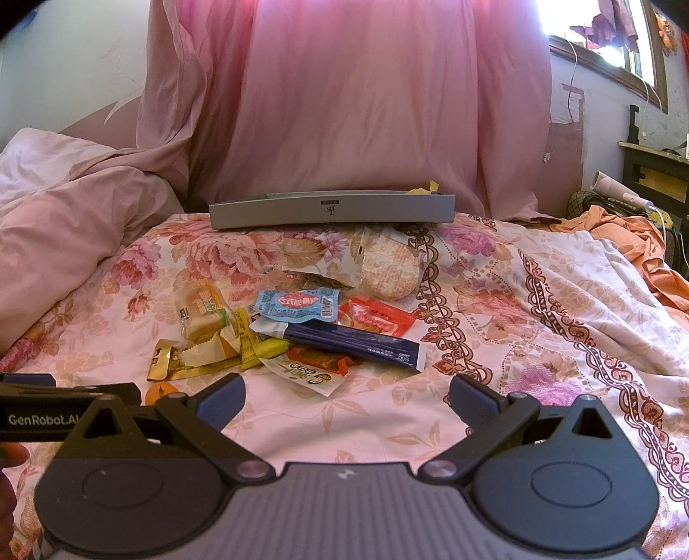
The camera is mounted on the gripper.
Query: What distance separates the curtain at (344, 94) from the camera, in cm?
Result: roughly 60.6 cm
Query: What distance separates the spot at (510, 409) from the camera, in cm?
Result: roughly 7.6 cm
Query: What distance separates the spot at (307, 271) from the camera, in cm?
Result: roughly 41.7 cm
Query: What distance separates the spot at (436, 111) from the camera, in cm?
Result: roughly 54.7 cm
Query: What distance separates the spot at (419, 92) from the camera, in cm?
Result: roughly 53.5 cm
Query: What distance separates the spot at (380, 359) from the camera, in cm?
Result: roughly 28.7 cm
